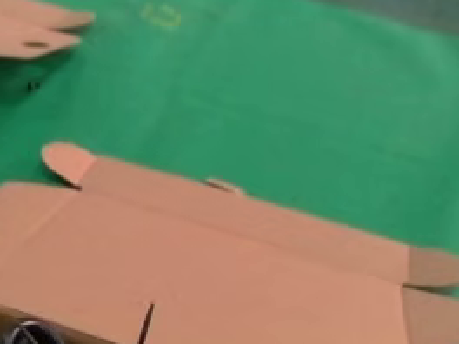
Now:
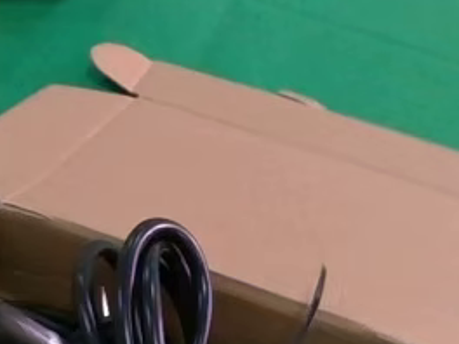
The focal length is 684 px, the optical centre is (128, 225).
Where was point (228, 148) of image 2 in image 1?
[153, 234]
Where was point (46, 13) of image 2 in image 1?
[6, 114]
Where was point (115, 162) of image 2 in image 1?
[55, 251]
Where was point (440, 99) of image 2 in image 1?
[346, 182]
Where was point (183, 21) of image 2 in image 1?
[126, 118]
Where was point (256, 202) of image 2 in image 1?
[170, 282]
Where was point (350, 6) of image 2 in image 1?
[274, 98]
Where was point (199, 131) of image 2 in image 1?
[130, 219]
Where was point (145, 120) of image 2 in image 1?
[84, 212]
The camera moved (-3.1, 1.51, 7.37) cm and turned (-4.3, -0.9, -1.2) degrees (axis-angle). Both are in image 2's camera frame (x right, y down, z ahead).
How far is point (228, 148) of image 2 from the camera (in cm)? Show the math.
In image 1: (153, 234)
Lens distortion: small
Without the rotation = (153, 234) rotated by (4.3, 0.9, 1.2) degrees = (164, 183)
Shift in x = 164 - 228 = -64 px
Pixels from centre = 164 - 128 = 36 px
Depth = (focal length × move right - pixels from centre × move ahead) / shift = (684 × (-3.1) - 36 × 7.37) / (-64) = (-2120.4 - 265.32) / (-64) = -2385.72 / (-64) = 37.3 cm
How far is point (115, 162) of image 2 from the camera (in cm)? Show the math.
In image 1: (55, 251)
Lens distortion: small
Without the rotation = (55, 251) rotated by (4.3, 0.9, 1.2) degrees = (66, 198)
Shift in x = 66 - 115 = -49 px
Pixels from centre = 66 - 128 = -62 px
Depth = (focal length × move right - pixels from centre × move ahead) / shift = (684 × (-3.1) - (-62) × 7.37) / (-49) = (-2120.4 - (-456.94)) / (-49) = -1663.46 / (-49) = 33.9 cm
